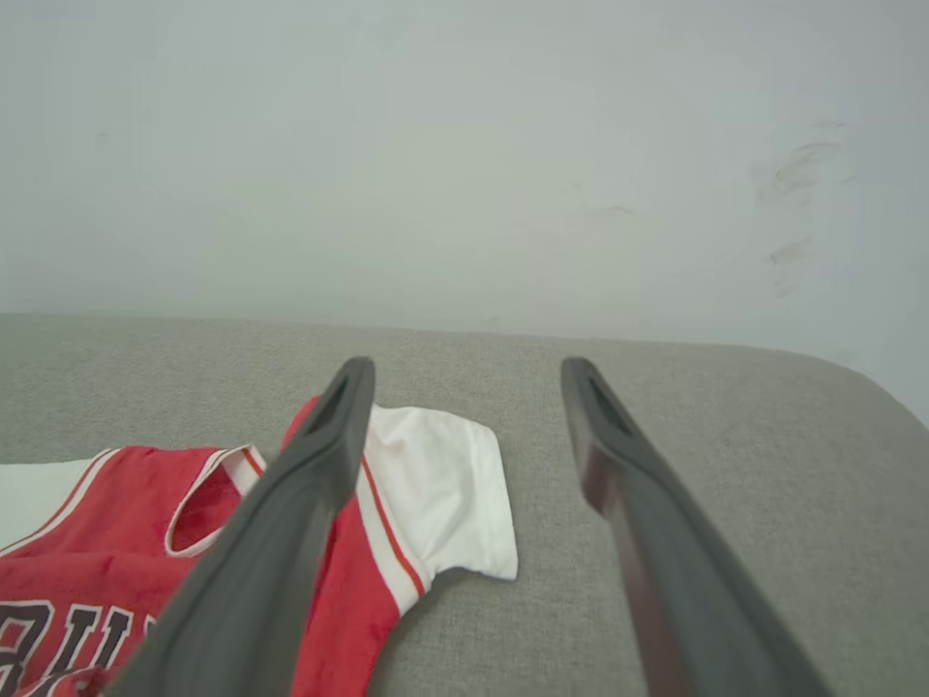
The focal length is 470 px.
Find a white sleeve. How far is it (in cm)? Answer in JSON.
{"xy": [430, 451], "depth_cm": 27.2}
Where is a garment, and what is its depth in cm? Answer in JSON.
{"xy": [29, 625], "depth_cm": 19.2}
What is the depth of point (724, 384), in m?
0.367
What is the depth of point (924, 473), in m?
0.289
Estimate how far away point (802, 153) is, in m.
0.486
